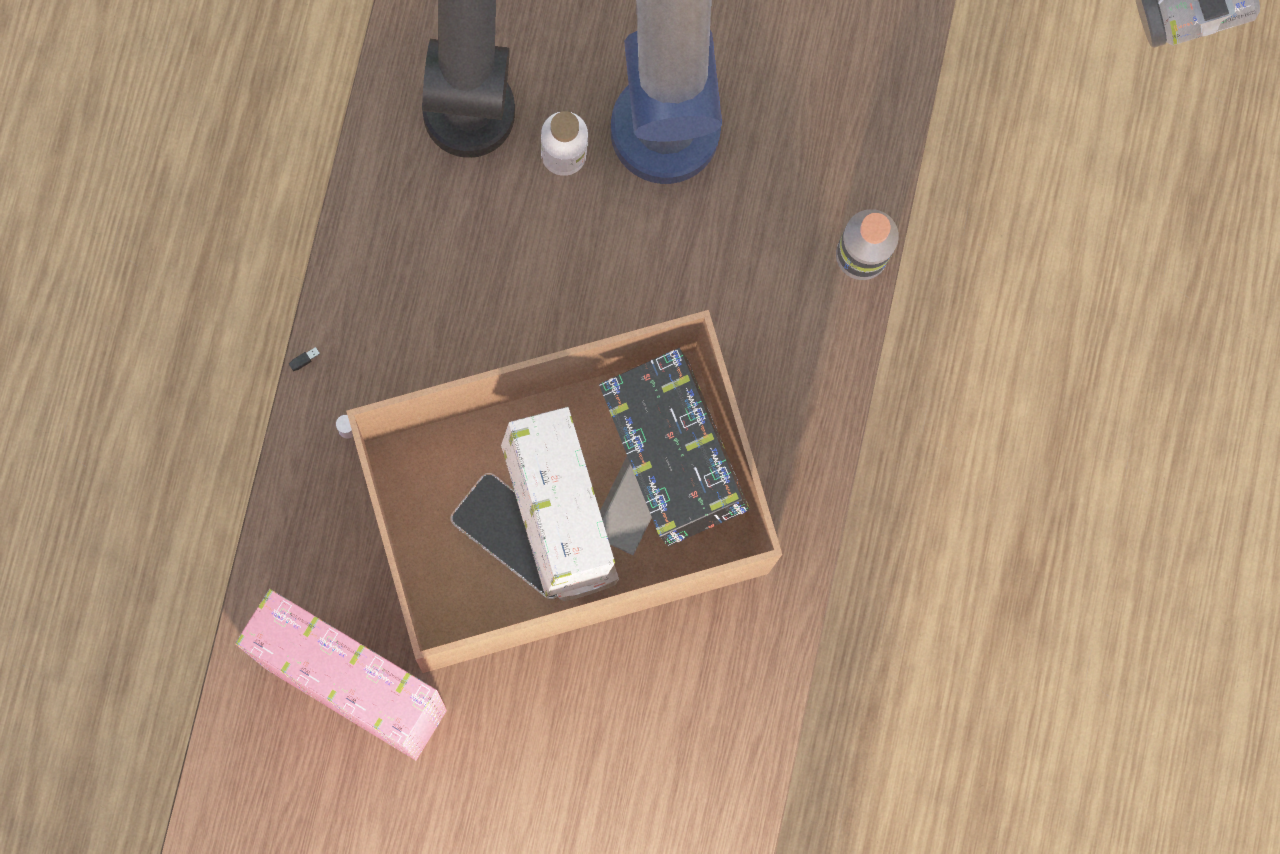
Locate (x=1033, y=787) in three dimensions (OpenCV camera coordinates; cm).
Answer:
(53.4, 49.0, 371.7)

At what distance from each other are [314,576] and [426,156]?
472 mm

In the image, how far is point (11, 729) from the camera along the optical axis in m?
3.68

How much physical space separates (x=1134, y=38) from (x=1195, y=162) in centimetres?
19.9

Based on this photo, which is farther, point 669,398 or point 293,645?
point 669,398

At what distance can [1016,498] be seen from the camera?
3.78 metres

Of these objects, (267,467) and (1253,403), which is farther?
(1253,403)

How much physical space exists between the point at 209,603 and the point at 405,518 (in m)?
0.90

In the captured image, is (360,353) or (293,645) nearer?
(293,645)

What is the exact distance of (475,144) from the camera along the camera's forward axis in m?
2.94

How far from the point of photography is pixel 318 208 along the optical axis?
3815 millimetres

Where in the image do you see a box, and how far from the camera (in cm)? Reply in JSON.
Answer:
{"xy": [342, 674], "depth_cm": 257.9}

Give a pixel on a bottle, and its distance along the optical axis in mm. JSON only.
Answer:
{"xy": [564, 143], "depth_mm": 2879}

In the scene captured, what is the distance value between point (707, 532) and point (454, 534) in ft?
0.88

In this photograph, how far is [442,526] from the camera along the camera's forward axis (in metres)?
2.90

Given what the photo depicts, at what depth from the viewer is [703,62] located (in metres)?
2.67

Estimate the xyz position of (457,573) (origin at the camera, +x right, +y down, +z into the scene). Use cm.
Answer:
(-19.3, 15.5, 289.1)

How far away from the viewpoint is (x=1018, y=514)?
12.399 ft

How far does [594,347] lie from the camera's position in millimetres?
2768
